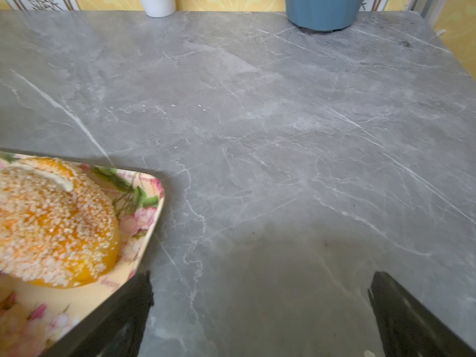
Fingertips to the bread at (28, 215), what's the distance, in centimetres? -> I'd put it at 13.8 centimetres.
